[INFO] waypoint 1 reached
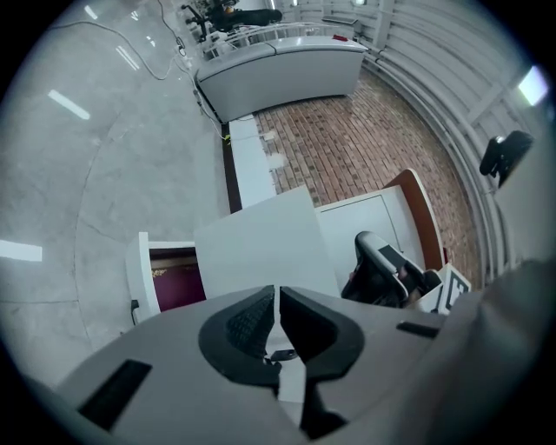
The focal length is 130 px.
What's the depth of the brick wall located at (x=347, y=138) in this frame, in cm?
94.8

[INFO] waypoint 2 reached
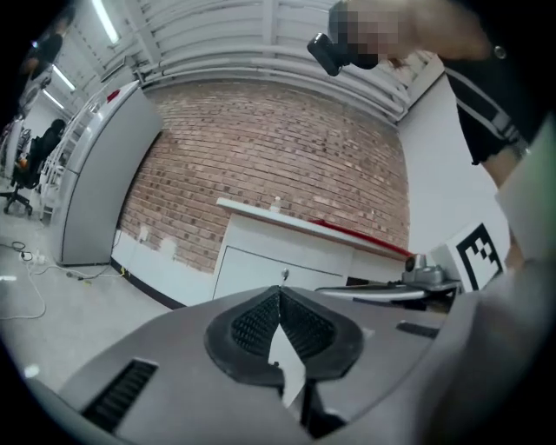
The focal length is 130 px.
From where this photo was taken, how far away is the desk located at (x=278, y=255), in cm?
30.1

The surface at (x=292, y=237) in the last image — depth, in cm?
30.8

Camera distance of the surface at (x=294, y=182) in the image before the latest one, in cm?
94.3

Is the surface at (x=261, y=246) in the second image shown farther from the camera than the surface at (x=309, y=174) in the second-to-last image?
nope

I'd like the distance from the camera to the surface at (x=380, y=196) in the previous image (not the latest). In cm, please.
29.0

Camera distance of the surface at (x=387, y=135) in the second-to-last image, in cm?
90.0

